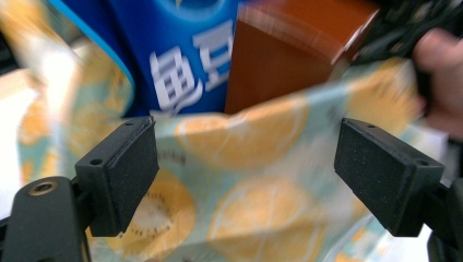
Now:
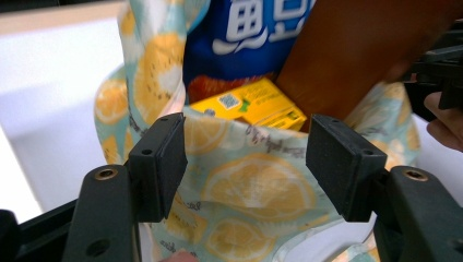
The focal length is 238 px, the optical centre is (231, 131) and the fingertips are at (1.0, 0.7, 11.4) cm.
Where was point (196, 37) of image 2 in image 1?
[132, 111]
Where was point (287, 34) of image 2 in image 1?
[223, 77]
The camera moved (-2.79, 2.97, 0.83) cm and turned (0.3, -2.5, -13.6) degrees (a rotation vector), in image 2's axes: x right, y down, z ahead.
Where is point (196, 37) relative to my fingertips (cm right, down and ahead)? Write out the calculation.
Match in image 1: (132, 111)
Lens distortion: small
With the camera's turn undone = (132, 111) rotated by (-0.3, 2.5, 13.6) degrees = (151, 91)
Shift in y = 91 − 37 = 54 px
Pixels from centre = 91 − 131 = -40 px
Depth = (focal length × move down − pixels from centre × move ahead) / shift = (238 × 2.97 − (-40) × 0.83) / 54 = (706.86 − (-33.2)) / 54 = 740.06 / 54 = 13.7 cm
Right of the camera = (x − centre x) × depth / focal length = (196 − 231) × 13.7 / 238 = -2.0 cm
Down from the camera = (y − centre y) × depth / focal length = (37 − 131) × 13.7 / 238 = -5.4 cm
From the fingertips = (right, down, depth) − fingertips = (-2.0, -5.4, 13.7) − (1.0, 0.7, 11.4) = (-3.0, -6.1, 2.3) cm
Is that point where the fingertips would close? no
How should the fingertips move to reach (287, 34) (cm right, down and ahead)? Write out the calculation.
Match in image 1: (223, 77)
Lens distortion: small
With the camera's turn undone = (223, 77) rotated by (-0.3, 2.5, 13.6) degrees = (246, 79)
Shift in y = 79 − 34 = 45 px
Pixels from centre = 79 − 131 = -52 px
Depth = (focal length × move down − pixels from centre × move ahead) / shift = (238 × 2.97 − (-52) × 0.83) / 45 = (706.86 − (-43.16)) / 45 = 750.02 / 45 = 16.7 cm
Right of the camera = (x − centre x) × depth / focal length = (287 − 231) × 16.7 / 238 = 3.9 cm
Down from the camera = (y − centre y) × depth / focal length = (34 − 131) × 16.7 / 238 = -6.8 cm
From the fingertips = (right, down, depth) − fingertips = (3.9, -6.8, 16.7) − (1.0, 0.7, 11.4) = (2.9, -7.5, 5.3) cm
Is that point where the fingertips would close? no
